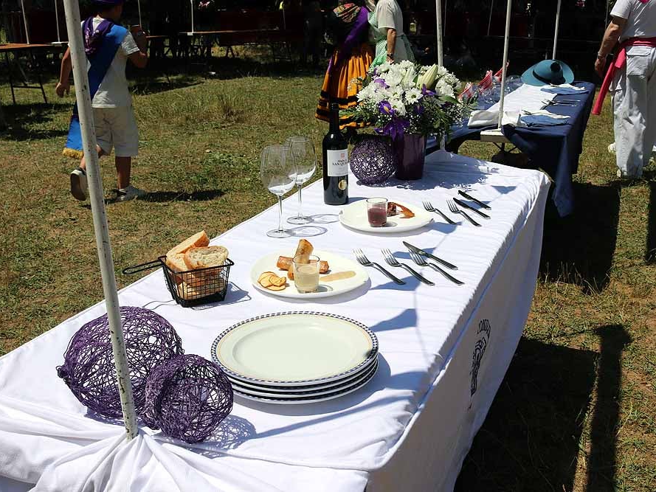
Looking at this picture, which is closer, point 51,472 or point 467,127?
point 51,472

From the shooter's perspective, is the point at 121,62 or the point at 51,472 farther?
the point at 121,62

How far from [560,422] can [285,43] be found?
1479 centimetres

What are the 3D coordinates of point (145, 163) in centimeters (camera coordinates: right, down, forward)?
(-185, -84, 647)

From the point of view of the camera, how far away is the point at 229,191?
557 cm

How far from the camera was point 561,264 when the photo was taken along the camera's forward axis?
4000 mm

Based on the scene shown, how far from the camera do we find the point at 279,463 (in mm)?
1039

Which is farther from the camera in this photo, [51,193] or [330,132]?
[51,193]

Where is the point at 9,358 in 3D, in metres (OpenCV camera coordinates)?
(-0.66, 0.23, 1.32)

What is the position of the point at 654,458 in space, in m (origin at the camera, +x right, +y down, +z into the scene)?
(1.23, 0.80, 2.36)

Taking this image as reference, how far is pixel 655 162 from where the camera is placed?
6.43 meters

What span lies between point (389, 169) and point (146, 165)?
4329 millimetres

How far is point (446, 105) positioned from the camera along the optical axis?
2.62 metres

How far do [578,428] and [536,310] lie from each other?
3.35 ft

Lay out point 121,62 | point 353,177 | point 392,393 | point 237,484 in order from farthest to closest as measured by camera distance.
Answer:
point 121,62
point 353,177
point 392,393
point 237,484

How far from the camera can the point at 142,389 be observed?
3.87 ft

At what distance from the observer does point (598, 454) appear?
2.40m

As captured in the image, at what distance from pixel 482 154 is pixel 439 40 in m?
4.14

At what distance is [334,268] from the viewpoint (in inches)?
68.7

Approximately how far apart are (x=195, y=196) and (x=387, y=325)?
4198 mm

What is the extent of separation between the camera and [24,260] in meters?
4.15

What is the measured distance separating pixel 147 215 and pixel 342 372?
160 inches

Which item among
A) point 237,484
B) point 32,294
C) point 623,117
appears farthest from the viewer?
point 623,117
